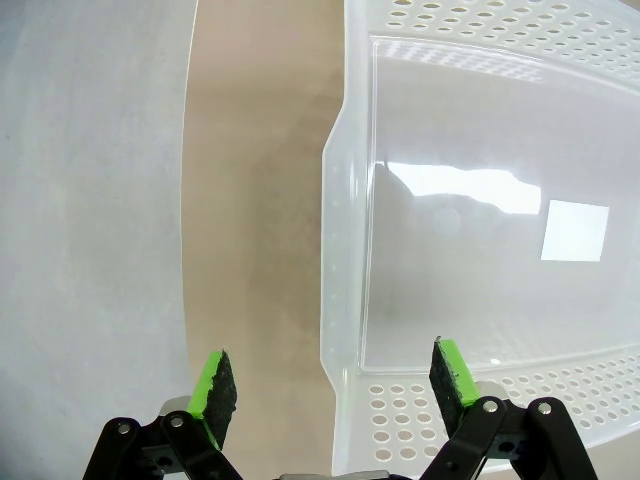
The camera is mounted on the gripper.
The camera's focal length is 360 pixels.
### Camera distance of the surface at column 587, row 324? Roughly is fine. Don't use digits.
Twenty-one centimetres

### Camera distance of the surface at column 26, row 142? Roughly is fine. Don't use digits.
Nineteen centimetres

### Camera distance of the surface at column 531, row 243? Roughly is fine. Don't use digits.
Nineteen centimetres

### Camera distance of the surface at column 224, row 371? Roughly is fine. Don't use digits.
Twelve centimetres

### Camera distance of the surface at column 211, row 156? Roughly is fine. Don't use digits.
Eighteen centimetres

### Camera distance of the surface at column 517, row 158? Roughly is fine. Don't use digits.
Eighteen centimetres

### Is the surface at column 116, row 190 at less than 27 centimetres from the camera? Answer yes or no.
Yes

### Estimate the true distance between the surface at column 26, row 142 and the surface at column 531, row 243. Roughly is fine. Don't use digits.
Thirty-four centimetres

